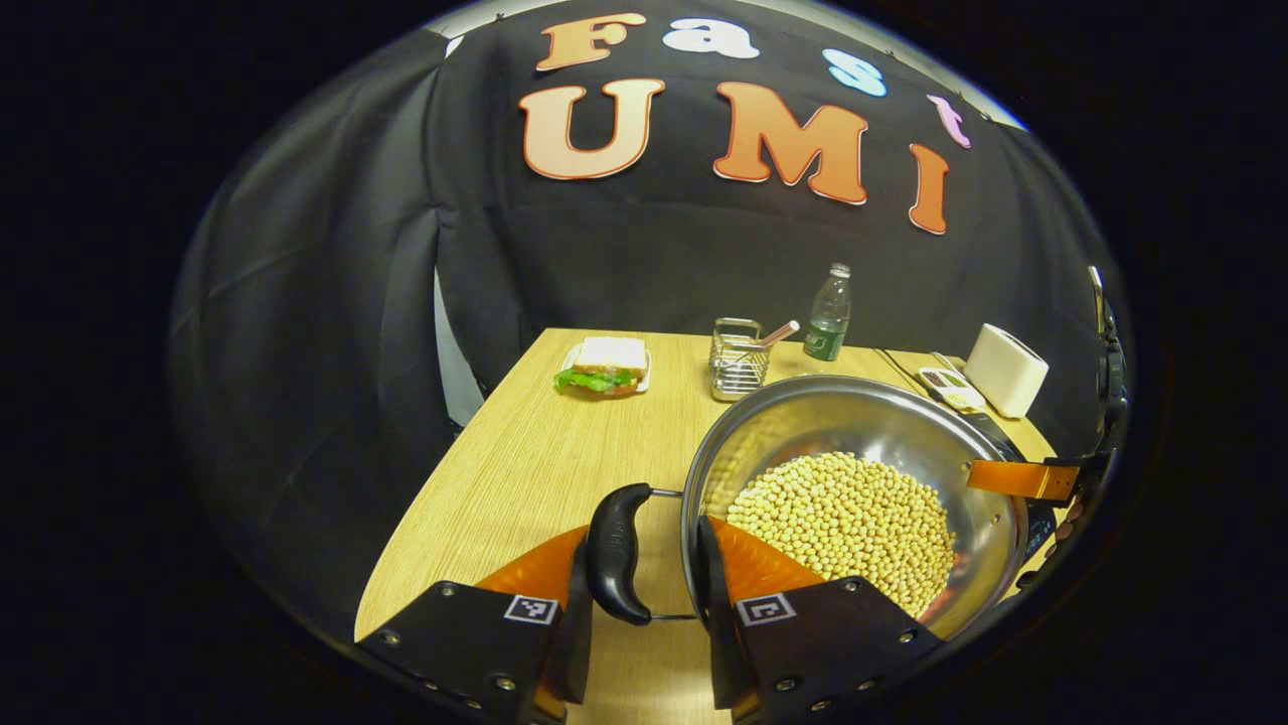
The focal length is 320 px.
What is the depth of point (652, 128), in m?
0.491
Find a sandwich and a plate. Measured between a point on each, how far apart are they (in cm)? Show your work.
Sandwich: pixel (610, 364), depth ~ 45.1 cm
Plate: pixel (646, 384), depth ~ 48.1 cm
Offset in the image plane ~ 6.2 cm
Depth offset = 48.1 - 45.1 = 3.0 cm
Straight-line distance = sqrt(offset in the image plane**2 + depth offset**2) = sqrt(6.2**2 + 3.0**2) = 6.9 cm
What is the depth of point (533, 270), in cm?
72.4
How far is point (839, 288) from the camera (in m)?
0.418
